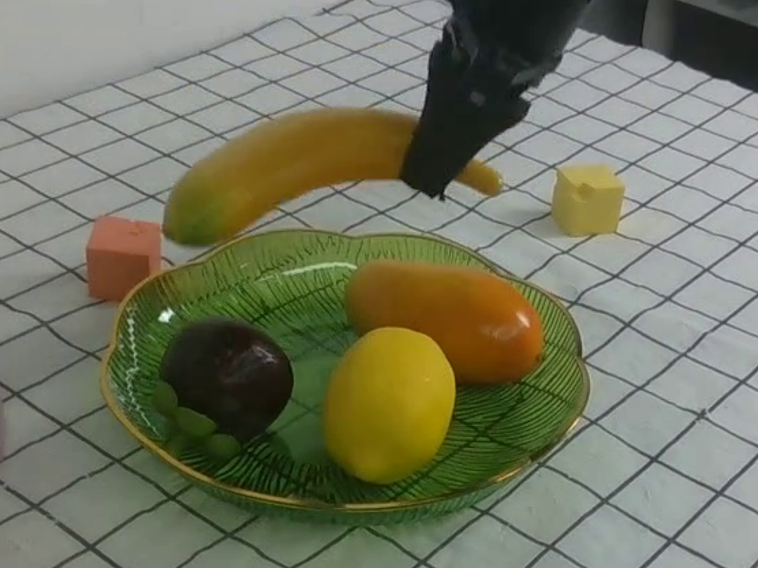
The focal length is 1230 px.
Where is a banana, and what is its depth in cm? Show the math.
Location: (327, 146)
Edge pixels: (269, 119), (297, 196)
Apparent size = √((297 − 269)² + (196 − 119)²) = 82 px
Real size ≈ 4.2 cm
Depth = focal length × real size ÷ apparent size = 1230 × 4.2 ÷ 82 = 63.0 cm
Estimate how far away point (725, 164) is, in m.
0.980
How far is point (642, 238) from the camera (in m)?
0.876
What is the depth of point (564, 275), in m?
0.827
